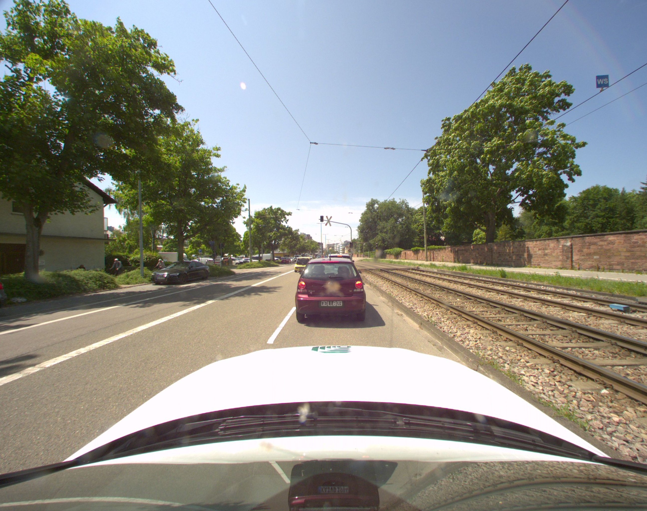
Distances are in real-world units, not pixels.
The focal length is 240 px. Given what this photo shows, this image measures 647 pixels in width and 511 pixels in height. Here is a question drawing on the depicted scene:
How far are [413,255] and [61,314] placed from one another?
4382 cm

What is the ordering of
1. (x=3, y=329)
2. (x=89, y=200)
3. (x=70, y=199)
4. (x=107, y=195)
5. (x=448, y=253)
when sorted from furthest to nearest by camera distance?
(x=448, y=253) > (x=107, y=195) > (x=89, y=200) > (x=70, y=199) > (x=3, y=329)

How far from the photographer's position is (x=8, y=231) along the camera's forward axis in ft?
48.9

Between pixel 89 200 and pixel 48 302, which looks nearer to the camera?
pixel 48 302

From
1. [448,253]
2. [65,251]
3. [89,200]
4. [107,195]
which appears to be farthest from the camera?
[448,253]

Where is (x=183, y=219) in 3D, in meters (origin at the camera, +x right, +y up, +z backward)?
(-11.82, 2.82, -19.82)

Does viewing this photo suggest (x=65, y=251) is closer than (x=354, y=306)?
No

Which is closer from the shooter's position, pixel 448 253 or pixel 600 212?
pixel 448 253

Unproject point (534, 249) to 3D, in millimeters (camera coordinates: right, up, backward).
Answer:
(14902, 330, -17462)

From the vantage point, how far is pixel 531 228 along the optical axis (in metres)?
76.3

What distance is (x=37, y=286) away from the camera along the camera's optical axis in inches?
395

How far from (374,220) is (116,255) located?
60303 mm

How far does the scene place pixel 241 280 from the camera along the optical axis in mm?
16401

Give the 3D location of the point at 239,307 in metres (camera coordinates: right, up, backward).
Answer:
(-2.63, -1.57, -7.15)

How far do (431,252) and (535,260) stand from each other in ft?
61.0

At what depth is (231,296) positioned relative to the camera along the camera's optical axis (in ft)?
30.0

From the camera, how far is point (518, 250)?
19.0m

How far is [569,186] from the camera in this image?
65.6 ft

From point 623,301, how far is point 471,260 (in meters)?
19.6

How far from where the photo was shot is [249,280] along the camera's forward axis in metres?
16.0

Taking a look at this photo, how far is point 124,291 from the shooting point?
12.4 metres

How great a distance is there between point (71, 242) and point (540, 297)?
1113 inches

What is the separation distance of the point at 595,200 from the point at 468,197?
2483 inches
